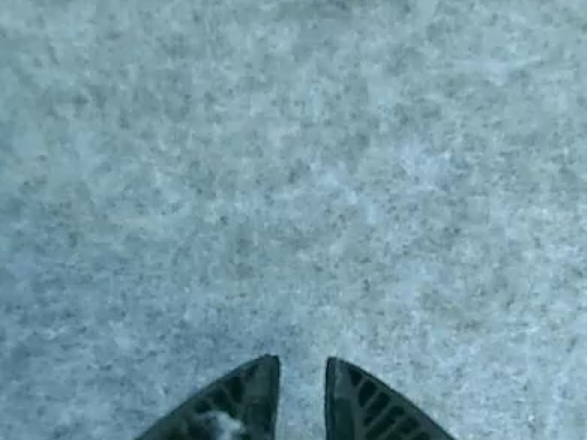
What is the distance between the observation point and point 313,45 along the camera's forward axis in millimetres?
171

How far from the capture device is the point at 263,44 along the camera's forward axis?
16.9cm

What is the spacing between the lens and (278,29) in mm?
170

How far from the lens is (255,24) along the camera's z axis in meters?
0.169
